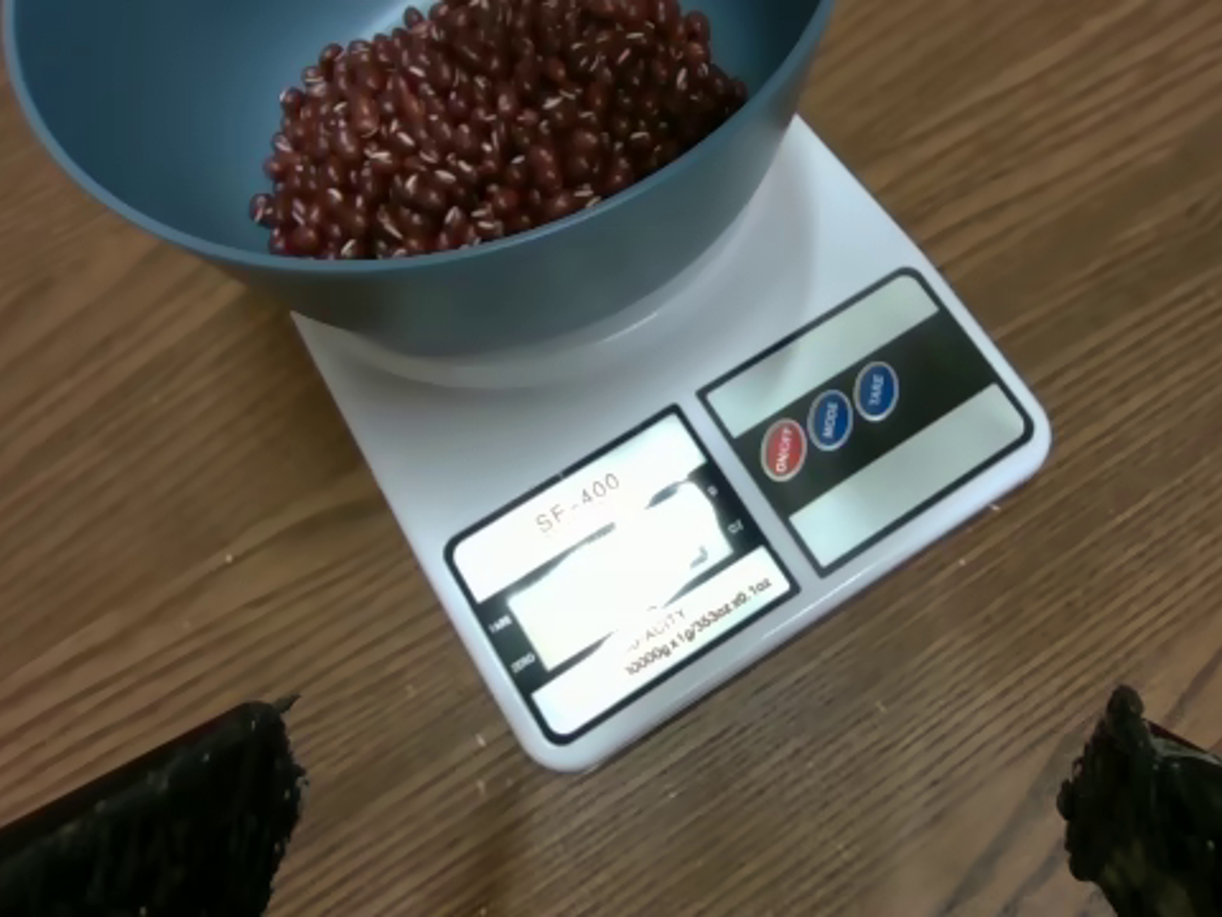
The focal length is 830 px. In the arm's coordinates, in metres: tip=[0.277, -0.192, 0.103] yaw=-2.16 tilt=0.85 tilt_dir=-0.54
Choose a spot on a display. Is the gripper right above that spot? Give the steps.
Display: pixel (622, 569)
Spot straight below the gripper: (722, 781)
Gap right in the picture: about -0.023 m
Gap up in the picture: about 0.047 m
Picture right, in the arm's axes = (cos(yaw), sin(yaw)) = (cos(-2.16), sin(-2.16)) = (-0.556, -0.831)
Picture up, in the arm's axes = (-sin(yaw), cos(yaw)) = (0.831, -0.556)
Move = gap right * picture right + gap up * picture up = -0.023 * (-0.556, -0.831) + 0.047 * (0.831, -0.556) = (0.052, -0.007) m
Target = tip + move = (0.277, -0.192) + (0.052, -0.007) = (0.329, -0.199) m
Length of the move = sqrt(0.052^2 + (-0.007)^2) = 0.052 m
Lined up (within 0.02 m)? 0.052 >= 0.02, so no
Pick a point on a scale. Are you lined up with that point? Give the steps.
Scale: pixel (660, 480)
Spot straight below the gripper: (722, 781)
Gap right in the picture: about -0.015 m
Gap up in the picture: about 0.069 m
Picture right, in the arm's axes = (cos(yaw), sin(yaw)) = (cos(-2.16), sin(-2.16)) = (-0.556, -0.831)
Picture up, in the arm's axes = (-sin(yaw), cos(yaw)) = (0.831, -0.556)
Move = gap right * picture right + gap up * picture up = -0.015 * (-0.556, -0.831) + 0.069 * (0.831, -0.556) = (0.066, -0.026) m
Target = tip + move = (0.277, -0.192) + (0.066, -0.026) = (0.343, -0.218) m
Length of the move = sqrt(0.066^2 + (-0.026)^2) = 0.071 m
Lined up (within 0.02 m)? 0.071 >= 0.02, so no
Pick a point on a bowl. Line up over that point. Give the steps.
Bowl: pixel (151, 77)
Spot straight below the gripper: (722, 781)
Gap right in the picture: about -0.128 m
Gap up in the picture: about 0.147 m
Picture right, in the arm's axes = (cos(yaw), sin(yaw)) = (cos(-2.16), sin(-2.16)) = (-0.556, -0.831)
Picture up, in the arm's axes = (-sin(yaw), cos(yaw)) = (0.831, -0.556)
Move = gap right * picture right + gap up * picture up = -0.128 * (-0.556, -0.831) + 0.147 * (0.831, -0.556) = (0.193, 0.025) m
Target = tip + move = (0.277, -0.192) + (0.193, 0.025) = (0.470, -0.167) m
Length of the move = sqrt(0.193^2 + 0.025^2) = 0.195 m
Lined up to begin with (within 0.02 m)? 0.195 >= 0.02, so no
